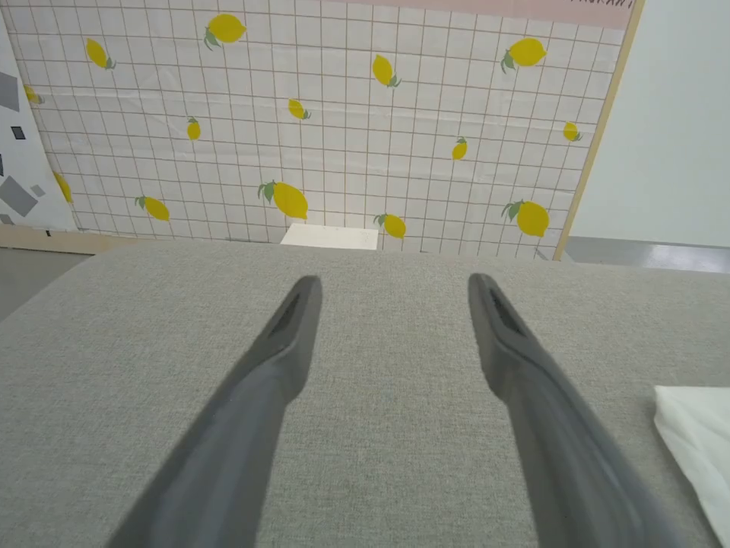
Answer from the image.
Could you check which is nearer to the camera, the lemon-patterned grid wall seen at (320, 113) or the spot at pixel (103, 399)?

the spot at pixel (103, 399)

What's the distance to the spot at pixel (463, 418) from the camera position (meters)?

about 0.226 m

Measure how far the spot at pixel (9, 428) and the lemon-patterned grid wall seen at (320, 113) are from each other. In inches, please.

about 27.5 in

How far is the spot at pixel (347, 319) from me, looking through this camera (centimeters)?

about 30.1 cm

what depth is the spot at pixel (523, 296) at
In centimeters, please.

about 33.4 cm

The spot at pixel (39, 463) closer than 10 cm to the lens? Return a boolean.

false

